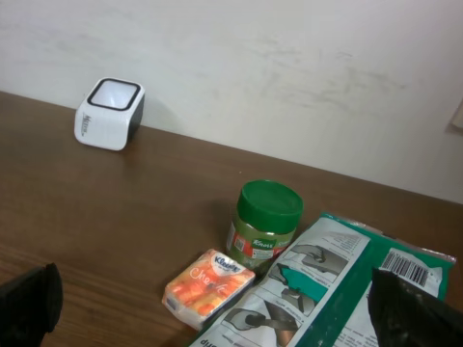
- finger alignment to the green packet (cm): right 7.5; down 13.2
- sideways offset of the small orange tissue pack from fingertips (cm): right 0.5
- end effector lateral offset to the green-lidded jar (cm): right 6.0
